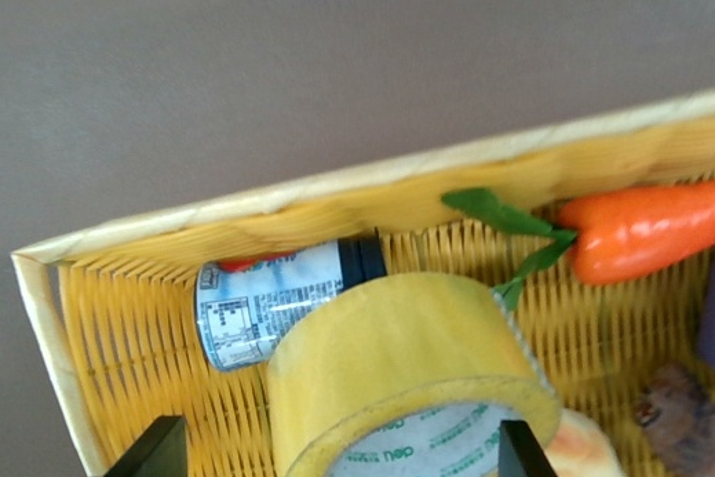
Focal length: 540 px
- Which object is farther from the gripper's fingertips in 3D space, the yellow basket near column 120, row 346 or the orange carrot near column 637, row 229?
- The orange carrot.
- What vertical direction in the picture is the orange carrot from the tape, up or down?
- Up.
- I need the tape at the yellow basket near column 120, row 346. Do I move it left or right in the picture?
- Left.
